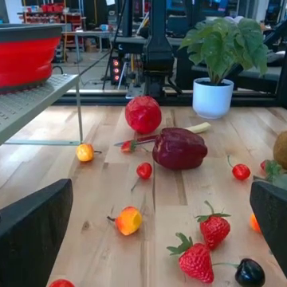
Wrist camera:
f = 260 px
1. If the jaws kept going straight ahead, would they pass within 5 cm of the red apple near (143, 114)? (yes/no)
no
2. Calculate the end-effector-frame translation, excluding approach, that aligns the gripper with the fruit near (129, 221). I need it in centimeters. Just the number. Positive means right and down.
[-2.2, +12.5]
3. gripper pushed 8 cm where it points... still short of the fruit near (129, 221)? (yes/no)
yes
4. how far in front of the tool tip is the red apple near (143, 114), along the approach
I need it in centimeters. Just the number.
42.5
